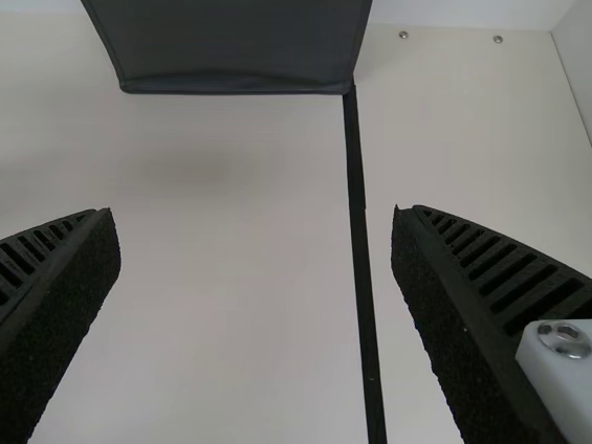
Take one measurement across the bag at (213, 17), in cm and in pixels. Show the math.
Real size ≈ 29.0 cm
Edge pixels: (90, 17), (367, 17)
Apparent size = 367 − 90 = 277 px
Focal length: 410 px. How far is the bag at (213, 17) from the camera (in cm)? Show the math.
Distance from the camera = focal length × real size ÷ apparent size = 410 × 29.0 ÷ 277 = 42.9 cm
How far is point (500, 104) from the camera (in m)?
0.547
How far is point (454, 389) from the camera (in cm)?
7.7
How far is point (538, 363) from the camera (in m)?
0.061
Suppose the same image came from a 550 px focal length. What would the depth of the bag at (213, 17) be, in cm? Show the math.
Distance from the camera = focal length × real size ÷ apparent size = 550 × 29.0 ÷ 277 = 57.6 cm
